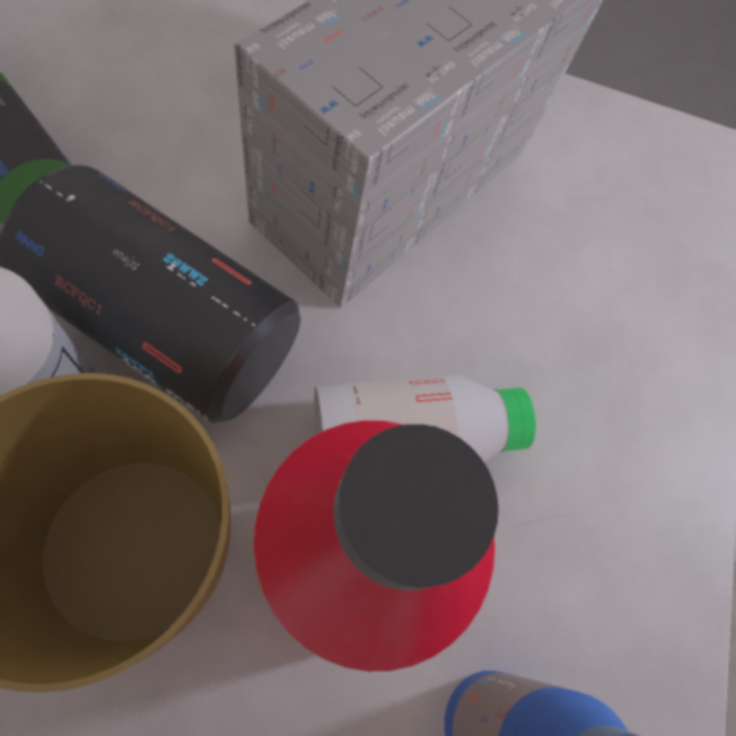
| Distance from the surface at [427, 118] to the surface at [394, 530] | 18 centimetres |
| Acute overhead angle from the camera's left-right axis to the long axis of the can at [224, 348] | 33 deg |
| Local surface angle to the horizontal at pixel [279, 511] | 62 deg |
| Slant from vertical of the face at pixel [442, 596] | 28 deg |
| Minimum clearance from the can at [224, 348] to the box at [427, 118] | 3 centimetres |
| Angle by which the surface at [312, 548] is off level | 62 deg |
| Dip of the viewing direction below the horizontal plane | 67 deg |
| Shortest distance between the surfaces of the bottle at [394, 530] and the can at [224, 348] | 5 centimetres |
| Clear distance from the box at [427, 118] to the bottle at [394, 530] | 10 centimetres |
